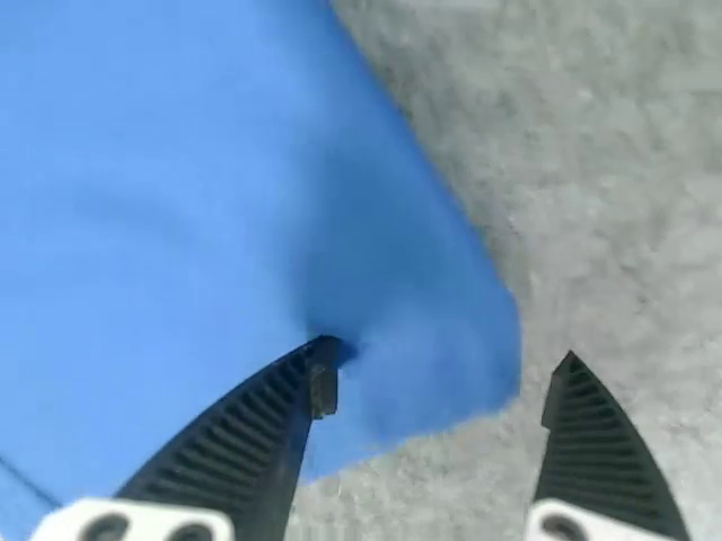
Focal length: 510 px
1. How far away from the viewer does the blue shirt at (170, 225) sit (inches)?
5.3
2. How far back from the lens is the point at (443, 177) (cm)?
12.7
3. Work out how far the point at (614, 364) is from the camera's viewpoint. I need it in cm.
15.0
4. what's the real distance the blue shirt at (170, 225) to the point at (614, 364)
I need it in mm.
132
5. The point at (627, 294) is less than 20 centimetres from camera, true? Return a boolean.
true
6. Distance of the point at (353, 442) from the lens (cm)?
16.7
